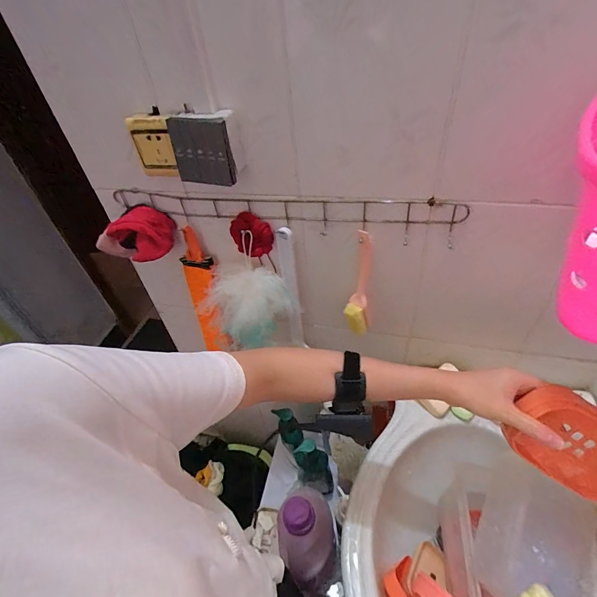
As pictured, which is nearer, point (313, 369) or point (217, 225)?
point (313, 369)

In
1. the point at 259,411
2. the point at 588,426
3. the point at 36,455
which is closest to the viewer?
the point at 36,455

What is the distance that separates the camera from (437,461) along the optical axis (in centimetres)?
66.7

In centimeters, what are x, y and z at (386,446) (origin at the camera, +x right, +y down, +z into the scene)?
(15.7, 26.5, 62.0)

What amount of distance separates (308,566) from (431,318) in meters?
0.53

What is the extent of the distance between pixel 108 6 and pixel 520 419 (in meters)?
0.78

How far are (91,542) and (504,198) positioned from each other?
53.8cm

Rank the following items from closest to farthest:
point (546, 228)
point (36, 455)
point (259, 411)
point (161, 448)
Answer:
point (36, 455)
point (161, 448)
point (546, 228)
point (259, 411)

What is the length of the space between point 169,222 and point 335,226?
0.30 m

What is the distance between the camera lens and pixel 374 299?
625mm

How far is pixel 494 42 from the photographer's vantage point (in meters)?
0.35

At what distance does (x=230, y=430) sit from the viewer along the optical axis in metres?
1.25

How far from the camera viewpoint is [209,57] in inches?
24.97

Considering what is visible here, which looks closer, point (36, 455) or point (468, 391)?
point (36, 455)

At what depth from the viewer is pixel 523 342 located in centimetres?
62.2

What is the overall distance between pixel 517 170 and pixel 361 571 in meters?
0.59

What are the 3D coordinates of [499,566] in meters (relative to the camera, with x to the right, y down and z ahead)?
(0.248, 0.330, 0.428)

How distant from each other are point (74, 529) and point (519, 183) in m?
0.55

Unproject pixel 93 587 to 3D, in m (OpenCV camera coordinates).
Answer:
(-0.105, 0.148, 0.178)

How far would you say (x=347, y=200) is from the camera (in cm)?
52.1

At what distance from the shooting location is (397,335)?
0.68 metres

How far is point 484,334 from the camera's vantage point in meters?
0.63

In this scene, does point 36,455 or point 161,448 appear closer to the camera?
point 36,455
